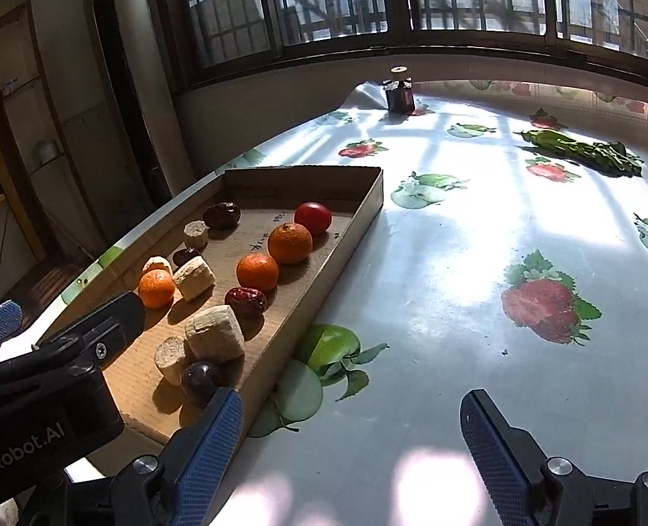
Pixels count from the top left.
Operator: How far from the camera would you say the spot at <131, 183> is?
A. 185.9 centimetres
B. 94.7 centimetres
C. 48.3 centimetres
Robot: A
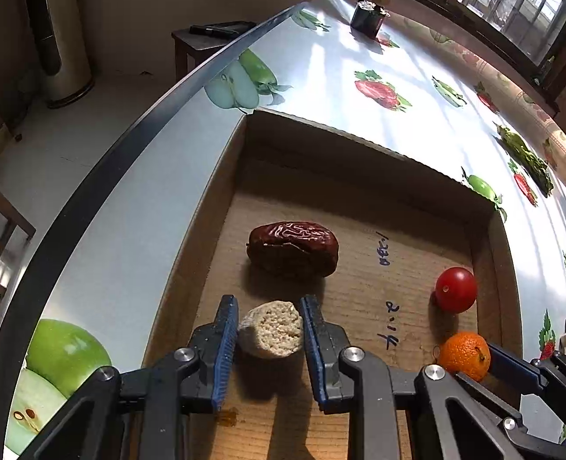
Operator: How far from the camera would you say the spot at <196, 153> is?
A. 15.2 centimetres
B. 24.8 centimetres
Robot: A
